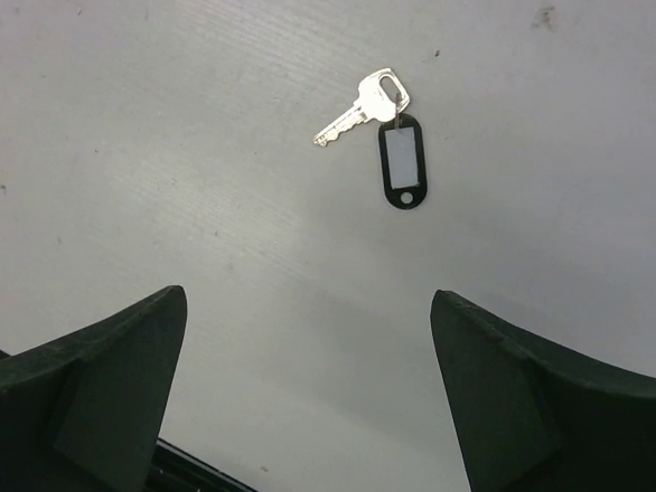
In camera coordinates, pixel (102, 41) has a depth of 23 centimetres.
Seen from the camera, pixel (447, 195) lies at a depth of 23 centimetres.
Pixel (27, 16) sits 24 centimetres from the camera.
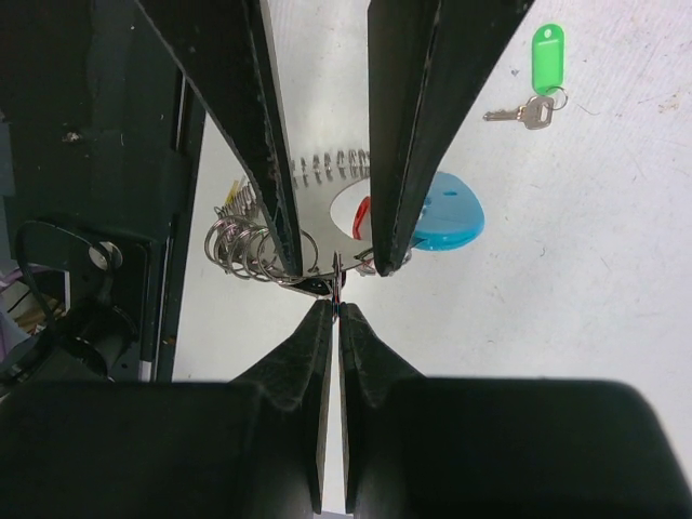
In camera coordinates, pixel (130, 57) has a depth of 32 centimetres.
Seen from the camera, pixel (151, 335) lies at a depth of 44 centimetres.
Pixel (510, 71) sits 32 centimetres from the camera.
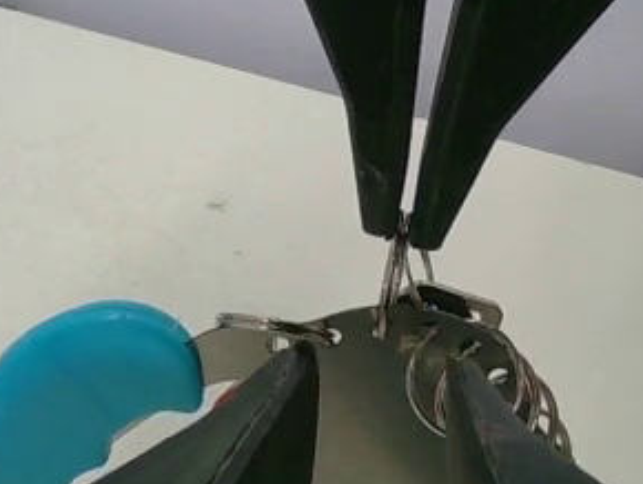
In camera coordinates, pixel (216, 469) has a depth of 9 centimetres.
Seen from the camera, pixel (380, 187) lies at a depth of 14 centimetres.
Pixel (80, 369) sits 16 centimetres from the camera.
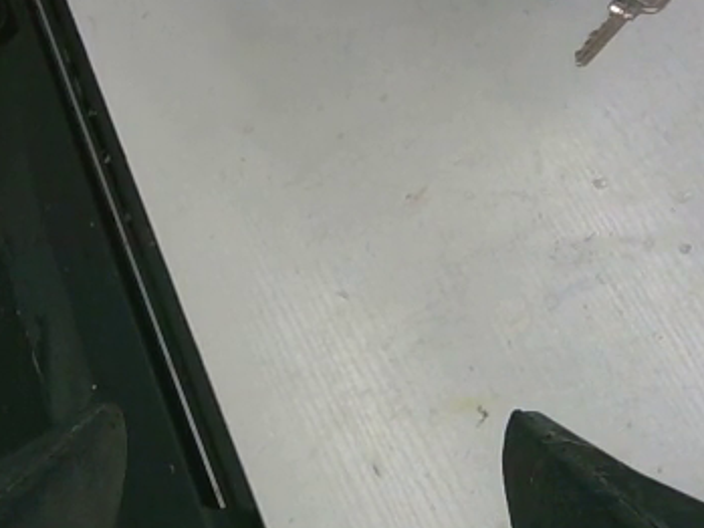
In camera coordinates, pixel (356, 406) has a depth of 34 centimetres.
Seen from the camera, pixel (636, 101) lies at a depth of 34 centimetres.
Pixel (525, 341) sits 32 centimetres from the camera.
